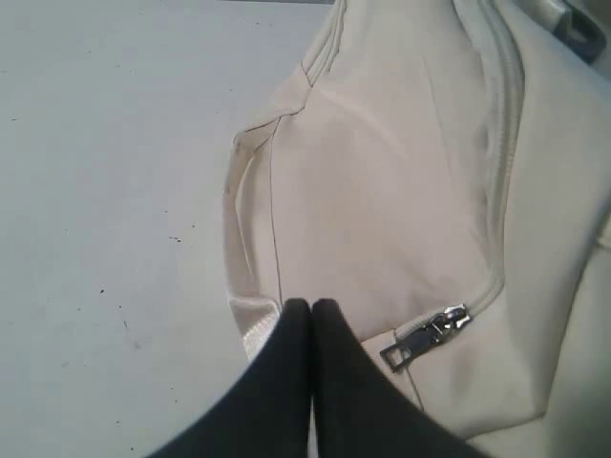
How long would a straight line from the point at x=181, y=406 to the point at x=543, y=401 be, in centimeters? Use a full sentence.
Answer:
Measured in 3D, the distance from the point at x=181, y=406 to the point at x=543, y=401 is 15.5cm.
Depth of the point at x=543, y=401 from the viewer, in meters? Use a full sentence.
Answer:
The point at x=543, y=401 has a depth from the camera of 0.150m.
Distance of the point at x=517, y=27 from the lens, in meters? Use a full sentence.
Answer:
In this image, the depth of the point at x=517, y=27 is roughly 0.154m.
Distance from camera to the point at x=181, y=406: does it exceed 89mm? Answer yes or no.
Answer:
yes
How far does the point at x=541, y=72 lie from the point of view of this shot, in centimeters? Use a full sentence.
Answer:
Looking through the camera, the point at x=541, y=72 is about 14.1cm away.
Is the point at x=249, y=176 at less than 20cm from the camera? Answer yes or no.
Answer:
no
